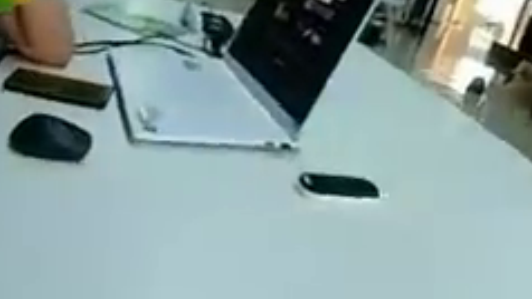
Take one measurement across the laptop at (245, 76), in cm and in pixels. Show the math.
Real size ≈ 37.8 cm
Opposite edges: (133, 138), (373, 8)
Size in pixels = √((373 − 133)² + (138 − 8)²) = 273 px
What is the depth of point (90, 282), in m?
0.346
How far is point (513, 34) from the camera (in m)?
4.766
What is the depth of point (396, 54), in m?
4.777
